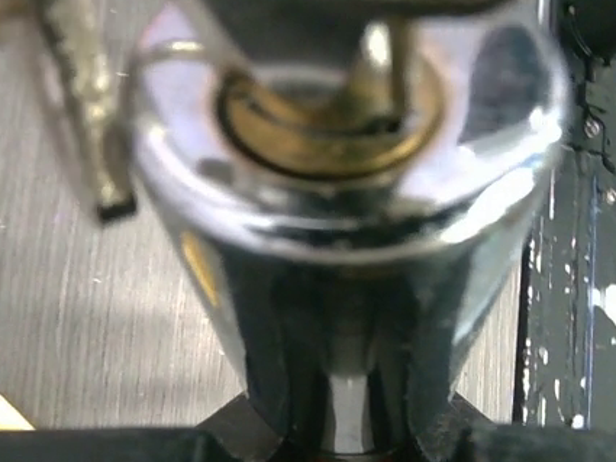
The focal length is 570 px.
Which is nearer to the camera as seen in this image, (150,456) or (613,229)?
(150,456)

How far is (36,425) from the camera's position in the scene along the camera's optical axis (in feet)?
0.861

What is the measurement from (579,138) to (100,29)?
333 millimetres

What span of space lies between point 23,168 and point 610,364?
1.328 feet

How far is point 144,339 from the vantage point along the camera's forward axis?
0.286m

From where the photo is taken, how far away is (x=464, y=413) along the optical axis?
0.278ft

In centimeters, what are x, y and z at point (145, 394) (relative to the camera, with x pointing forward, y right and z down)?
(28.2, -8.0, 8.1)

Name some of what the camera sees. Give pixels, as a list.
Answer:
- brass keyhole (329, 116)

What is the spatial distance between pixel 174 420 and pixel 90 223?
10.5 centimetres

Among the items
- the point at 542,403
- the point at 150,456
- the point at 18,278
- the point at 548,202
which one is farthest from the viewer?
the point at 548,202

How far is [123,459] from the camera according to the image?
0.111ft

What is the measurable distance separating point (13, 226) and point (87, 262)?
3.5cm

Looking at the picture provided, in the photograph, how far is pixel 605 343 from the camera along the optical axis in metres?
0.407

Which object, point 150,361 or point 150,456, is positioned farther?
point 150,361

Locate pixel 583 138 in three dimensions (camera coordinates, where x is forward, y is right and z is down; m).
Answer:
(0.422, 0.210, -0.071)

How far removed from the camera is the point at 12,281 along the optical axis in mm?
268

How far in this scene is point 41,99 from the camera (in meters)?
0.284

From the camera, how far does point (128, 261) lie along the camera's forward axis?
289 millimetres
